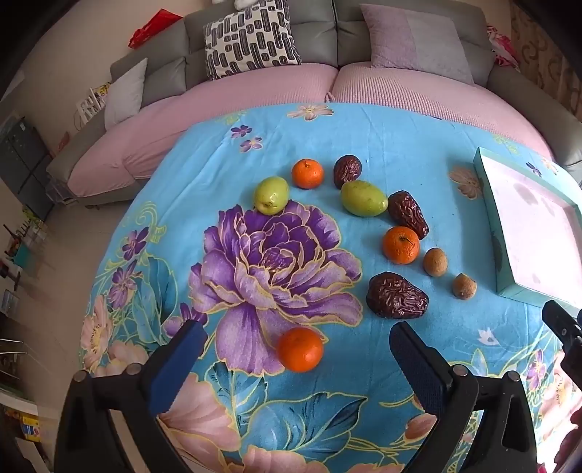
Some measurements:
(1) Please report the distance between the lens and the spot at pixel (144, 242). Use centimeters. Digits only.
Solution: 25.5
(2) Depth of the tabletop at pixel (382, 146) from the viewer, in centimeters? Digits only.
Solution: 28.7
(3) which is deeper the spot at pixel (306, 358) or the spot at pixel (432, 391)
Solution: spot at pixel (306, 358)
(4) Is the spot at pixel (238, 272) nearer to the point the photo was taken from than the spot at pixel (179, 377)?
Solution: No
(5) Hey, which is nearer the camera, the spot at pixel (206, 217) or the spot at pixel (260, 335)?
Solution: spot at pixel (260, 335)
